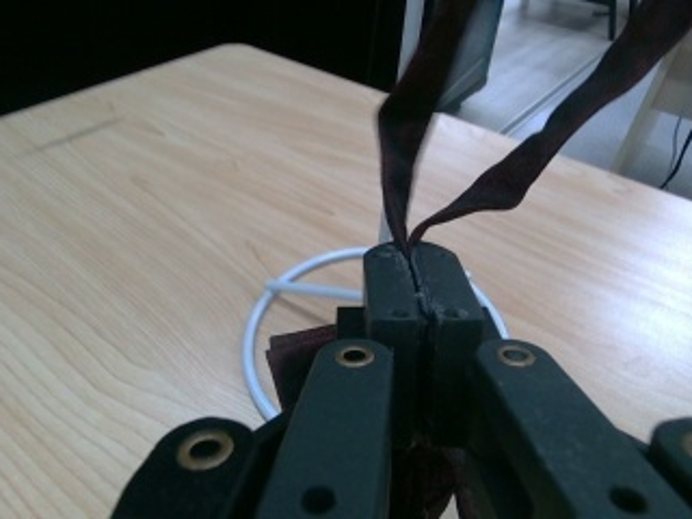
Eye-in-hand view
Order point 364,429 and point 647,409 by distance to the camera: which is closest?
(1) point 647,409 (2) point 364,429
(2)
What's the distance from my viewpoint to point 634,137?
(1) 52.9 inches (2) 36.7 inches (3) 25.5 inches
(1)
depth check: point 600,260 beyond point 440,431?
(1) No (2) Yes
(2)
Point 440,431 and point 364,429: distance?
(1) 2.5 inches (2) 1.1 inches
(2)
Estimate how far from the lens point 182,411 is.
(1) 2.8 inches (2) 4.8 inches (3) 8.4 inches
(3)
Estimate how far from the lens point 360,187 is.
(1) 7.8 inches (2) 2.6 inches (3) 4.5 inches (4) 13.6 inches
(4)
